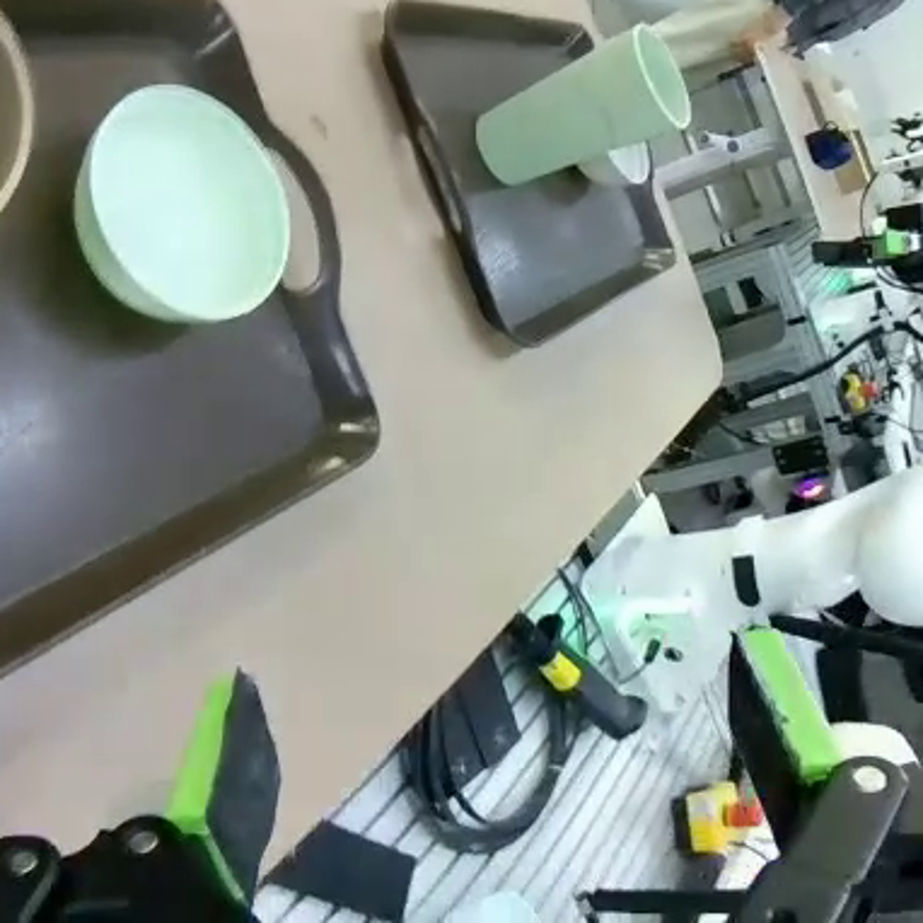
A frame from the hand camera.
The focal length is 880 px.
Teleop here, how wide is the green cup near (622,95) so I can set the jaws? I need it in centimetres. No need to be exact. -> Maybe 7 centimetres.
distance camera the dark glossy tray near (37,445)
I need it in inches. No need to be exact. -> Roughly 13 inches.
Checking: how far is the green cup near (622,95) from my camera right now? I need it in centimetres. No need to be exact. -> I'd say 62 centimetres.
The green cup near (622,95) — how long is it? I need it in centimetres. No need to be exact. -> Looks like 18 centimetres.
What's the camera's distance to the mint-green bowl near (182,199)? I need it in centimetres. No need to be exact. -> I'd say 41 centimetres.
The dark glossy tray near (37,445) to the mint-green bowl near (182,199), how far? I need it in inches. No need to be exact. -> 6 inches
